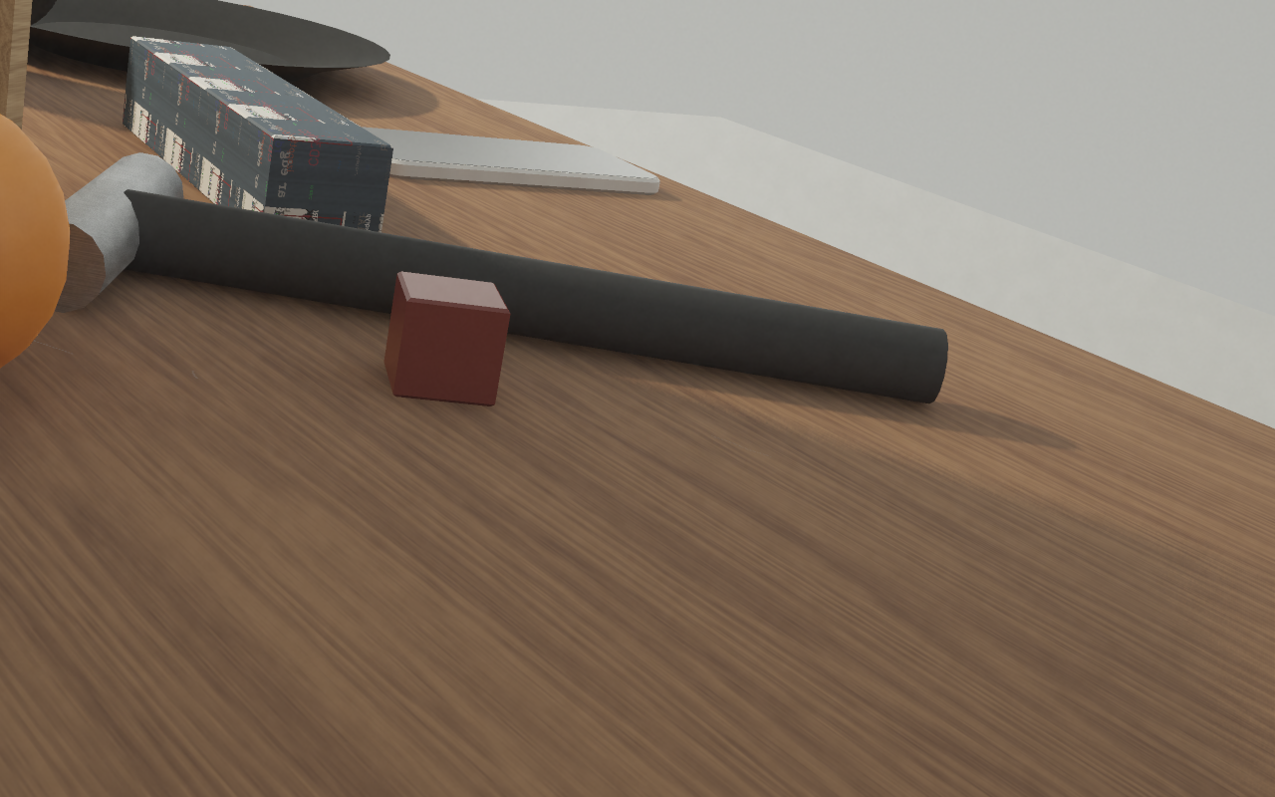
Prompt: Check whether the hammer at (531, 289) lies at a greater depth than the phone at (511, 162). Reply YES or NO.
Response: NO

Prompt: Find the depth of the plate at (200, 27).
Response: approx. 104.3 centimeters

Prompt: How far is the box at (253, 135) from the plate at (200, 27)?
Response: approx. 45.6 centimeters

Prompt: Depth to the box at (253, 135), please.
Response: approx. 62.3 centimeters

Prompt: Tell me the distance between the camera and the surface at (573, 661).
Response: approx. 35.2 centimeters

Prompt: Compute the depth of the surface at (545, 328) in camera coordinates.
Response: approx. 55.7 centimeters

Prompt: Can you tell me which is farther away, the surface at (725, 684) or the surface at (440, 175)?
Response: the surface at (440, 175)

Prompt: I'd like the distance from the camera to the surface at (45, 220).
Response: approx. 40.9 centimeters

